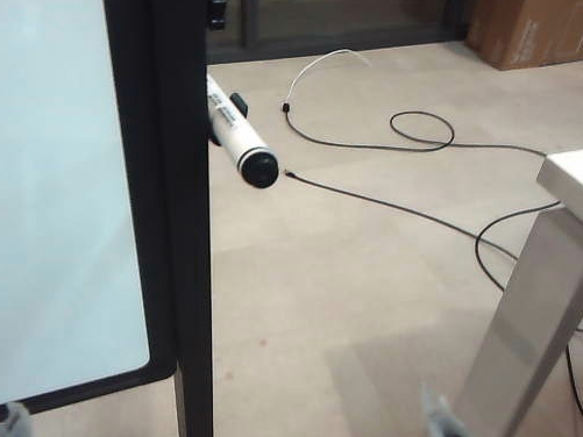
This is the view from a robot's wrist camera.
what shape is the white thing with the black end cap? a long cylinder
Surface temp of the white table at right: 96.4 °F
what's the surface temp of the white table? 96.4 °F
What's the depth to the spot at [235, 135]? 0.7 feet
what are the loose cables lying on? The loose cables are lying on the beige floor.
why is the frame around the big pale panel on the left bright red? It isn't red, the frame around that panel is black.
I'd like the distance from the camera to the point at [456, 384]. 3.7 feet
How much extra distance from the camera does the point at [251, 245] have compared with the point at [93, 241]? 3.8 feet
